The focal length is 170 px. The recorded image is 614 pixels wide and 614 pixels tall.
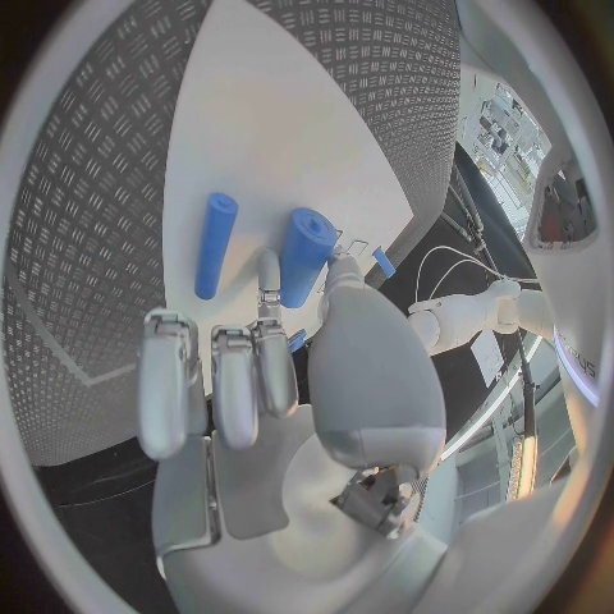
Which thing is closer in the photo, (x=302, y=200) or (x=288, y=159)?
(x=288, y=159)

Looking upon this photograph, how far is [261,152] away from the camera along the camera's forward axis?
6.8cm

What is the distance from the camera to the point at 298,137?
2.83 inches

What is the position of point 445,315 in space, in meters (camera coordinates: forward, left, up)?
(0.339, -0.361, -0.017)

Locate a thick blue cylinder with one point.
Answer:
[307,252]

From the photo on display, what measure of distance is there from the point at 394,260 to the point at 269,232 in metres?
0.530

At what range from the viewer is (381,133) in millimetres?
101

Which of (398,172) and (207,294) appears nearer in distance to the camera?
(207,294)

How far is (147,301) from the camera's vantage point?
8.5cm

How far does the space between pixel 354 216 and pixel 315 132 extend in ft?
0.326

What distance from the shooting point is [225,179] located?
0.068 meters

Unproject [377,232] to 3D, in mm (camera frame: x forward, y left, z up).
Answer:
(229, -113, 88)

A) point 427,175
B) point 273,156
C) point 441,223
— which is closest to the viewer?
point 273,156

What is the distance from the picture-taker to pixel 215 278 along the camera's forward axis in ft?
0.286

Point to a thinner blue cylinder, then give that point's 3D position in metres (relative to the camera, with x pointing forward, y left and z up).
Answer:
(214, 242), at (0.072, 0.040, 0.024)

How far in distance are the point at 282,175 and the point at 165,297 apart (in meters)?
0.095

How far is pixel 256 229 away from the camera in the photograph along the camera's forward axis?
0.102 metres

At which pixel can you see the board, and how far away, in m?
[255,117], 0.054 m

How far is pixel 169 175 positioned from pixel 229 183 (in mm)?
28

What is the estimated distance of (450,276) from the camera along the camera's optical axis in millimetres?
595
